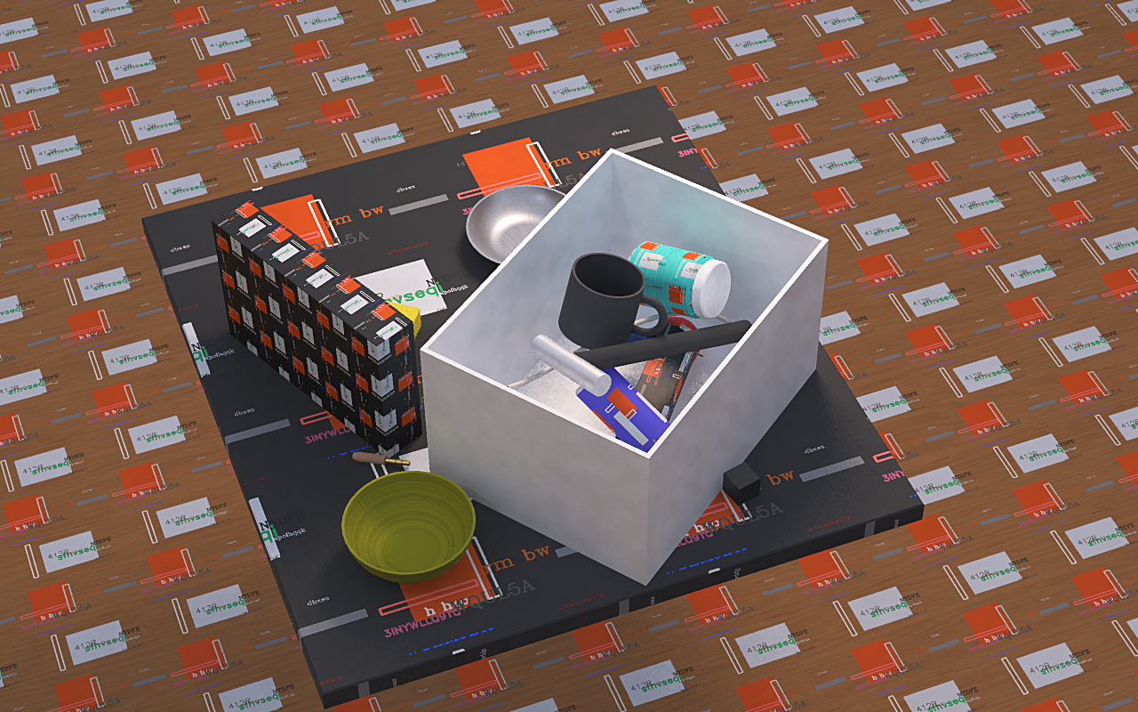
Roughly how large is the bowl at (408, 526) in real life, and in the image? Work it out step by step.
True size ~ 15.1 cm
Opposite edges: (341, 526), (474, 526)
Apparent size = 474 - 341 = 133 px
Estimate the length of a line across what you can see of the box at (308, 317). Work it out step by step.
True size ~ 31.9 cm
Opposite edges: (215, 244), (419, 405)
Apparent size = sqrt((419 - 215)**2 + (405 - 244)**2) = 260 px
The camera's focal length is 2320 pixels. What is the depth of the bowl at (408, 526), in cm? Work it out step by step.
Depth = focal length * true size / apparent size = 2320 * 15.1 / 133 = 263.4 cm
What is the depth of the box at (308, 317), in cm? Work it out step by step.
Depth = focal length * true size / apparent size = 2320 * 31.9 / 260 = 284.6 cm
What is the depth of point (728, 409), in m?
2.642
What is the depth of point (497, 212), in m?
3.048
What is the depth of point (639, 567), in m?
2.622
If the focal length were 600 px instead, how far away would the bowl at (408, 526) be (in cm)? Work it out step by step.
Depth = focal length * true size / apparent size = 600 * 15.1 / 133 = 68.1 cm
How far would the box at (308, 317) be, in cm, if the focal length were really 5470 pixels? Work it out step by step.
Depth = focal length * true size / apparent size = 5470 * 31.9 / 260 = 671.1 cm
